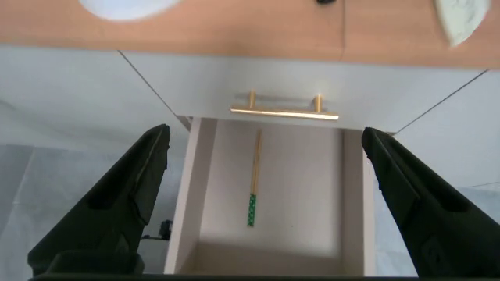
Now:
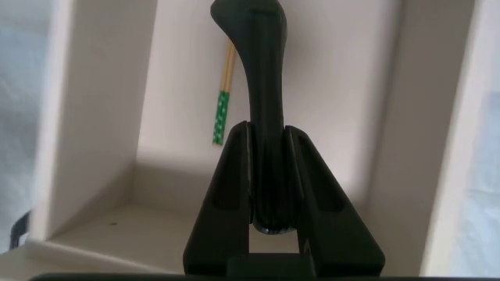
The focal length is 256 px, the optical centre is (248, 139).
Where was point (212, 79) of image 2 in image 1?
[245, 186]
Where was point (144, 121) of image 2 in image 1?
[203, 214]
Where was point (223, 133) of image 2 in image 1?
[253, 218]
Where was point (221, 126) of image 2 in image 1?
[252, 215]
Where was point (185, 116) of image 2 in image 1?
[230, 210]
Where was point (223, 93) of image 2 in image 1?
[252, 195]
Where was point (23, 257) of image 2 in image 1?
out of view
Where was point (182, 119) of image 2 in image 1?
[228, 211]
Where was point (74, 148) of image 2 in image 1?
[184, 230]
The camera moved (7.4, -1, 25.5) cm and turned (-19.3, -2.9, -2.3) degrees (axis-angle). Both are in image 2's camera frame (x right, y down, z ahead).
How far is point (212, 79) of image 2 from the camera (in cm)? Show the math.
Same point in image 1: (245, 186)
Lens distortion: small
Corrected for the turn = (245, 186) rotated by (19.3, 2.9, 2.3) degrees = (258, 99)
Disparity in x = 258 - 212 = 46 px
Pixels from centre = 258 - 248 = 10 px
Depth = (focal length × move right - pixels from centre × move ahead) / disparity = (256 × 7.4 - 10 × 25.5) / 46 = (1894.4 - 255) / 46 = 1639.4 / 46 = 35.6 cm
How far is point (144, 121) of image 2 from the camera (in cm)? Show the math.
Same point in image 1: (203, 214)
Lens distortion: small
Corrected for the turn = (203, 214) rotated by (19.3, 2.9, 2.3) degrees = (217, 124)
Disparity in x = 217 - 144 = 73 px
Pixels from centre = 217 - 248 = -31 px
Depth = (focal length × move right - pixels from centre × move ahead) / disparity = (256 × 7.4 - (-31) × 25.5) / 73 = (1894.4 - (-790.5)) / 73 = 2684.9 / 73 = 36.8 cm
